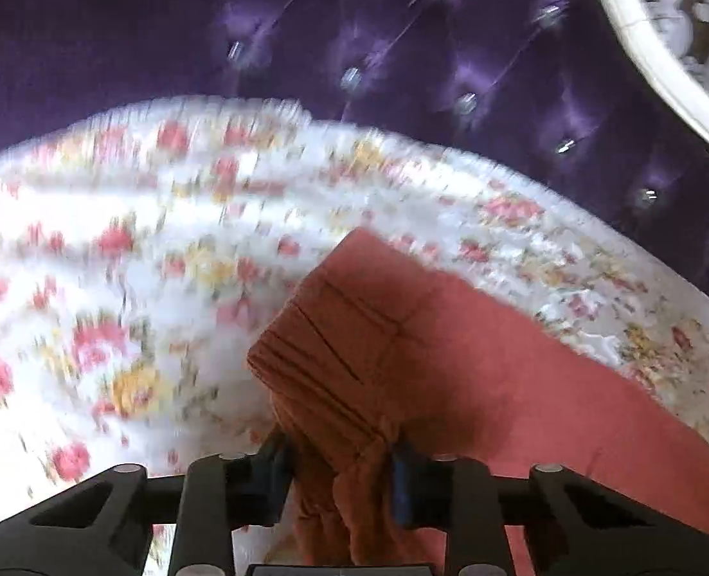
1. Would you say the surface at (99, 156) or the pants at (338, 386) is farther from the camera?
the surface at (99, 156)
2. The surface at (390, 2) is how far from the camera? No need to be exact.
approx. 37 cm
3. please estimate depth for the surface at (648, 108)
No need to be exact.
approx. 35 cm
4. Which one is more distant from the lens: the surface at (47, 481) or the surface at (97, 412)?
the surface at (97, 412)
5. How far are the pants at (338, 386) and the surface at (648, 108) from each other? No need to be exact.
approx. 39 cm
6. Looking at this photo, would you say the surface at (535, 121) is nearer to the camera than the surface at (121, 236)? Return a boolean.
false
